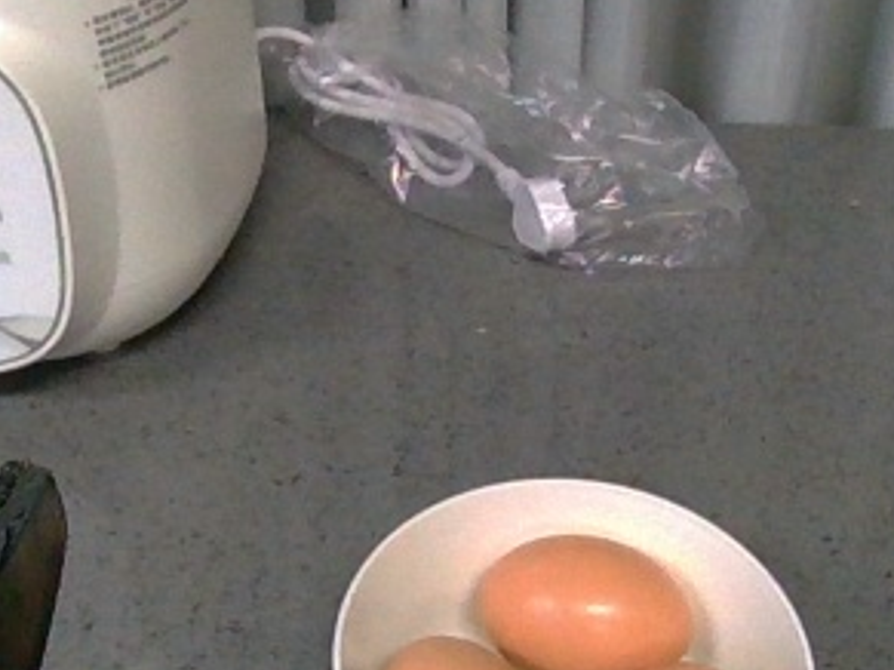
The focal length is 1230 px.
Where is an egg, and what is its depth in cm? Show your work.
Position in the image: (582, 610)
Edge pixels: (499, 648), (663, 572)
Size in pixels = sqrt((663 - 499)**2 + (648 - 572)**2) = 181 px
Actual size ~ 4.9 cm
Depth = focal length * actual size / size in pixels = 1230 * 4.9 / 181 = 33.3 cm
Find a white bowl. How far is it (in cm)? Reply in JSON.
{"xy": [413, 588], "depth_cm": 33.5}
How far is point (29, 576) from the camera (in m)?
0.09
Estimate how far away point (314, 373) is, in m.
0.47
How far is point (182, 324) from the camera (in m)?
0.50
